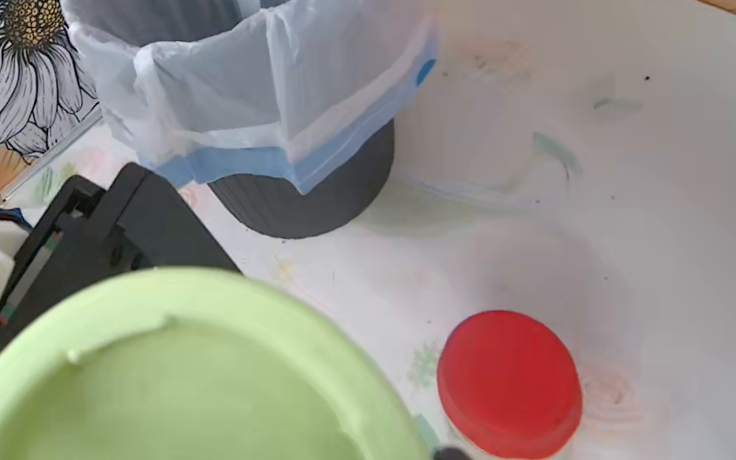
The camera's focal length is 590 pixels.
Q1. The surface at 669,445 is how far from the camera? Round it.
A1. 47 centimetres

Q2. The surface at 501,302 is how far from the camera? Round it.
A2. 52 centimetres

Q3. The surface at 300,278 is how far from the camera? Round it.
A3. 54 centimetres

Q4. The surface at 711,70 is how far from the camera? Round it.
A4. 58 centimetres

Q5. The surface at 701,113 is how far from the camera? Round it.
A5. 57 centimetres

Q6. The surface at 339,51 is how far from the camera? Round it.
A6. 34 centimetres

